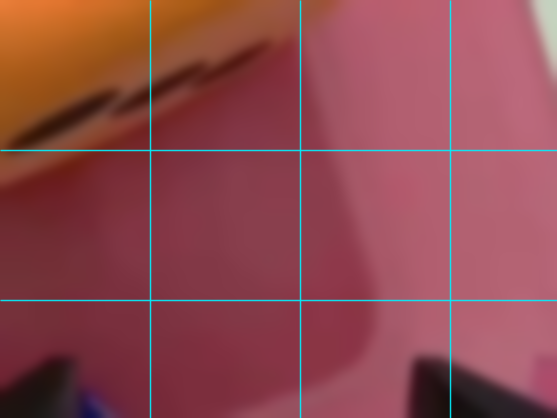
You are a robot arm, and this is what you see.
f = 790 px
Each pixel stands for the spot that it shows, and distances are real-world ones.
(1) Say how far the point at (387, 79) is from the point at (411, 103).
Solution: Around 0.7 centimetres.
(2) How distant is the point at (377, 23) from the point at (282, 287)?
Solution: 5.7 centimetres or so.
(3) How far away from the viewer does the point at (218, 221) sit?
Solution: Estimated at 15.9 centimetres.
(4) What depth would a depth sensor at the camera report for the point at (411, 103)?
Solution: 16.9 centimetres.
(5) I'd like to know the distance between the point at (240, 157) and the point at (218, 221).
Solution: ~1.4 centimetres
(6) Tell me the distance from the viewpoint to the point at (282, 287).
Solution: 16.2 centimetres from the camera.
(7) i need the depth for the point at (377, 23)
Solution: It's about 16.8 centimetres away.
